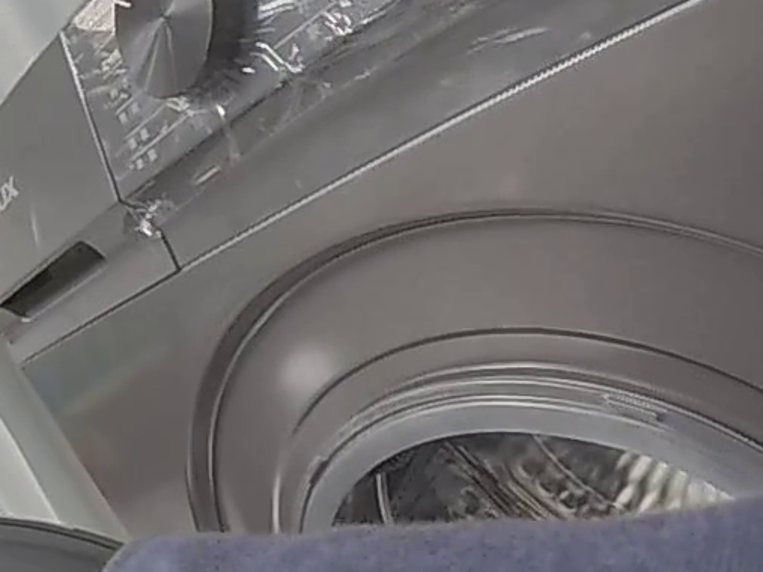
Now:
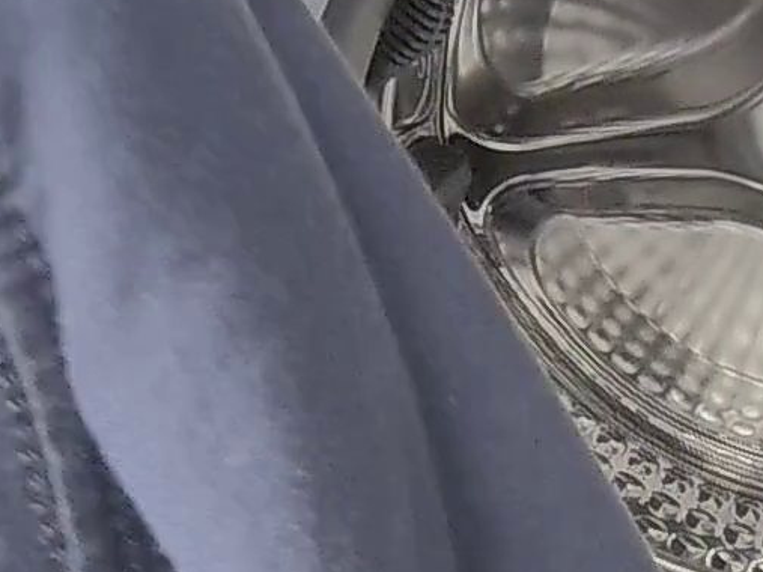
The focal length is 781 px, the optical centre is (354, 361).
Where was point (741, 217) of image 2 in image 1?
hidden
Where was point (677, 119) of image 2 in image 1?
hidden
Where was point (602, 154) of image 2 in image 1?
hidden
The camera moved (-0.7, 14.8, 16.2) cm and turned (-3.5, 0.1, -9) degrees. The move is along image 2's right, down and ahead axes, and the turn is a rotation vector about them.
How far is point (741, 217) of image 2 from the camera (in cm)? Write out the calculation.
In image 1: hidden, so can't triangulate
Depth by eye: about 44.6 cm
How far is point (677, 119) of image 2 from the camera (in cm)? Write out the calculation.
In image 1: hidden, so can't triangulate
Depth by eye: about 44.4 cm
